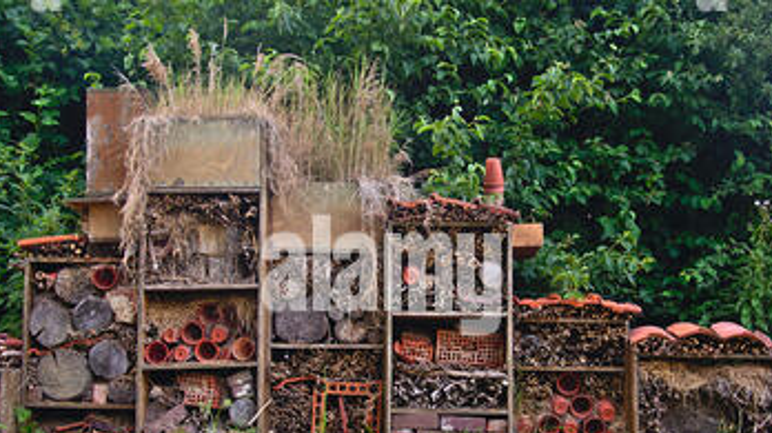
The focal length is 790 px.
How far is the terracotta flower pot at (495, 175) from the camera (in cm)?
602.0
